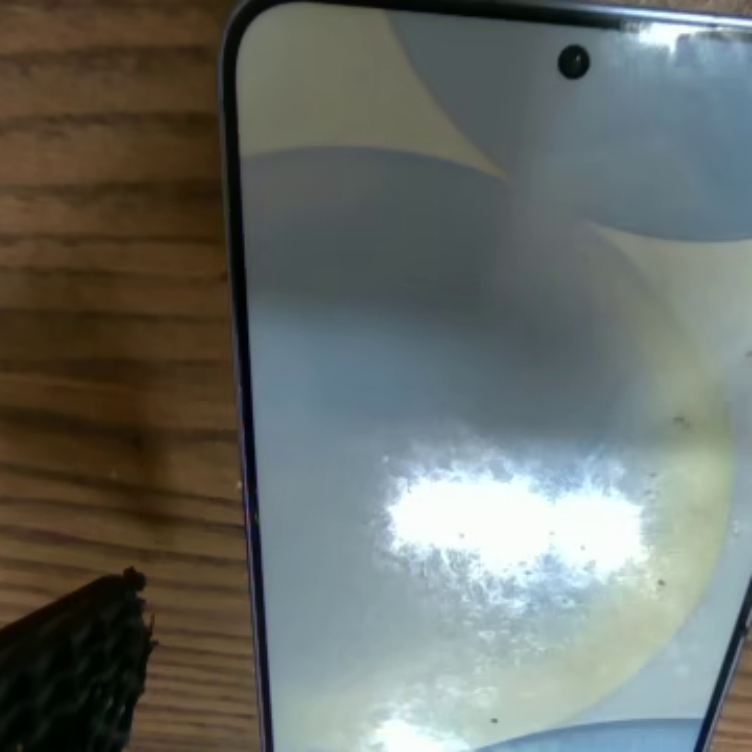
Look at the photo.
- How far away from the viewer does the phone at pixel column 562, row 191 sit? Round it.
- roughly 3 in
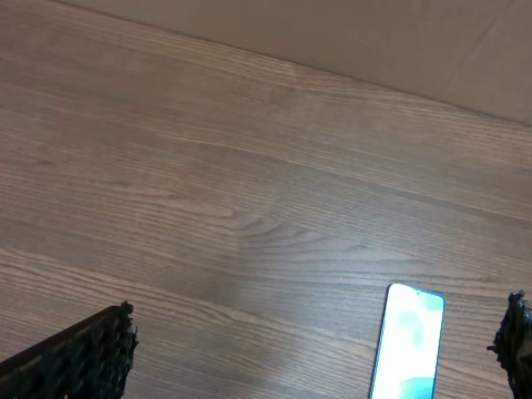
- How far away from the viewer does the phone at pixel column 411, row 327 sit? Round it.
- roughly 18 in
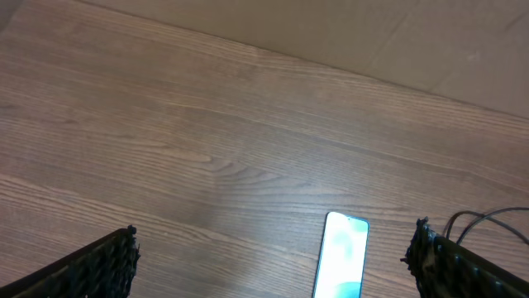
- How far away from the viewer does the phone at pixel column 344, row 244 sit? Round it.
- roughly 18 in
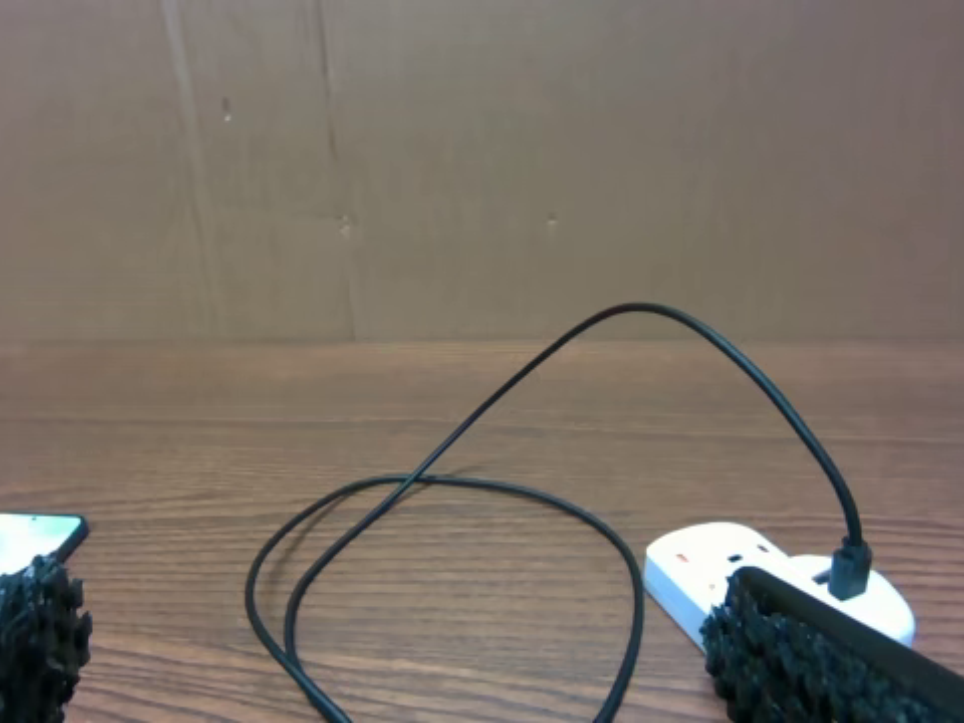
- How far away from the viewer does the phone at pixel column 15, row 535 sit? Round it.
- roughly 16 in
